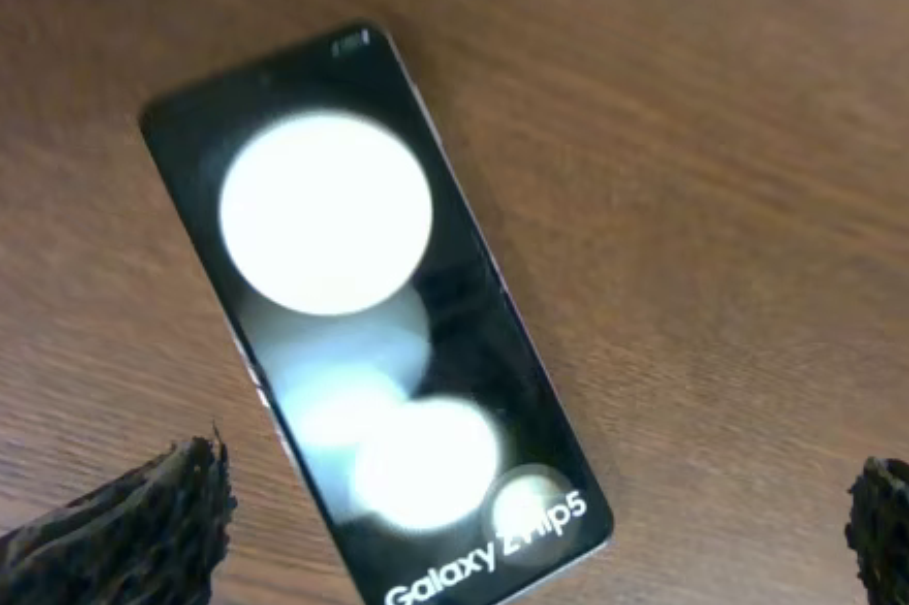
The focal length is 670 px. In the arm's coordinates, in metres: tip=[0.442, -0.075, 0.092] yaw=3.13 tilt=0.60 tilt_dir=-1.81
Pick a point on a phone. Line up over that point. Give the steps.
Phone: at (403, 387)
Going straight down, the gripper lands at: (497, 416)
Offset right in the picture ~ -0.026 m
Offset up in the picture ~ 0.008 m
Picture right, in the arm's axes = (cos(yaw), sin(yaw)) = (cos(3.13), sin(3.13)) = (-1.000, 0.012)
Picture up, in the arm's axes = (-sin(yaw), cos(yaw)) = (-0.012, -1.000)
Move = offset right * picture right + offset up * picture up = -0.026 * (-1.000, 0.012) + 0.008 * (-0.012, -1.000) = (0.026, -0.008) m
Target = tip + move = (0.442, -0.075) + (0.026, -0.008) = (0.468, -0.083) m
Length of the move = sqrt(0.026**2 + (-0.008)**2) = 0.027 m
Already lined up (within 0.02 m)? 0.027 >= 0.02, so no
